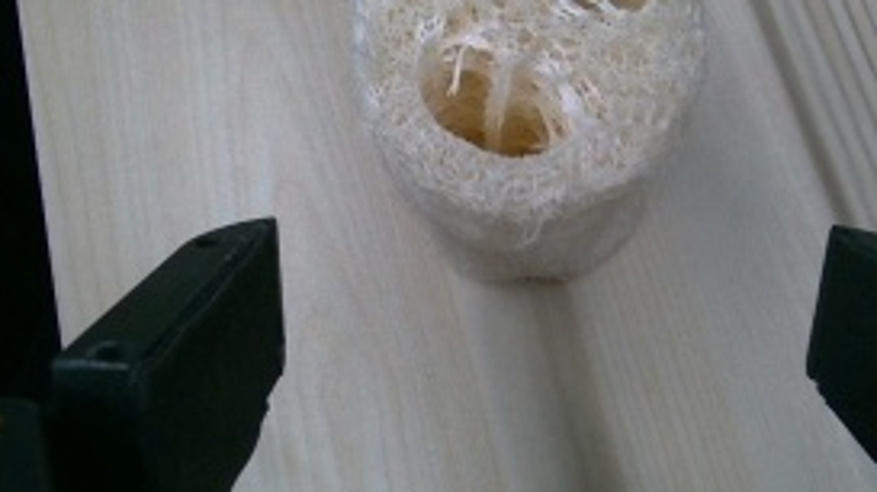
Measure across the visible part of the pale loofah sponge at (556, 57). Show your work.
True span ≈ 5.5 cm
Opposite edges: (354, 57), (701, 57)
Span in the image = 701 − 354 = 347 px
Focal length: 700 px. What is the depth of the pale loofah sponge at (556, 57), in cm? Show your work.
Depth = focal length × true span / span in the image = 700 × 5.5 / 347 = 11.1 cm
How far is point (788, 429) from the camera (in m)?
0.169
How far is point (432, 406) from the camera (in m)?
0.177
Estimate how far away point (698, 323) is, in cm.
17.6
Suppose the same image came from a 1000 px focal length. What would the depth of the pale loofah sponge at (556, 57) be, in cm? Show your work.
Depth = focal length × true span / span in the image = 1000 × 5.5 / 347 = 15.9 cm
